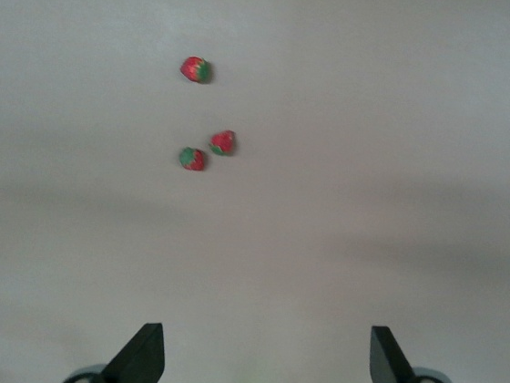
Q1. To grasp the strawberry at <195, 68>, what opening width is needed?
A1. 3.4 cm

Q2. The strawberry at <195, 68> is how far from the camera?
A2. 45.4 cm

